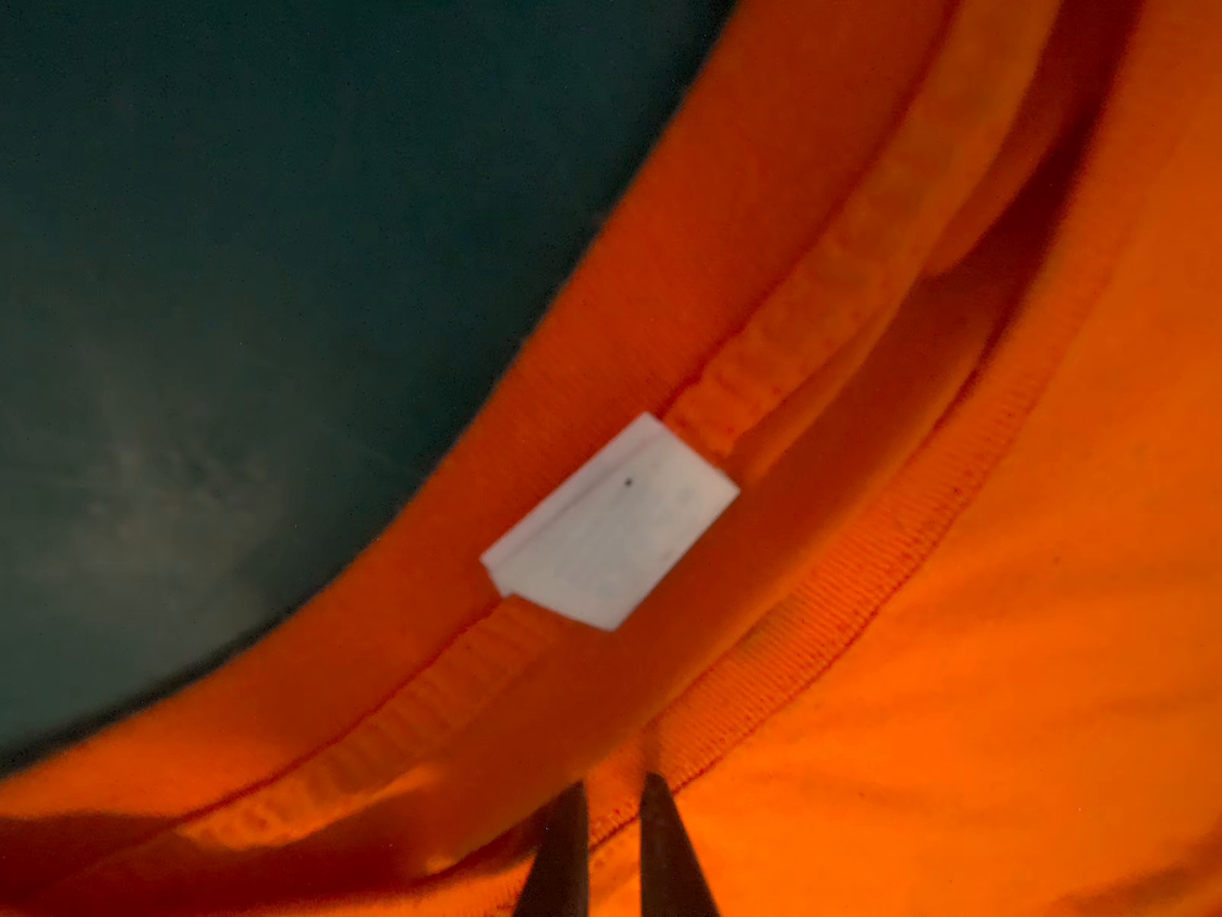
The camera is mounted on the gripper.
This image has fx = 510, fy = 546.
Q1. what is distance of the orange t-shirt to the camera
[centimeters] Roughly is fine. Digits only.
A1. 11

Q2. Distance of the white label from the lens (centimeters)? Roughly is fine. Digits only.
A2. 7

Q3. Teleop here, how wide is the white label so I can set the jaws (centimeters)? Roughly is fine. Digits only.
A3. 3

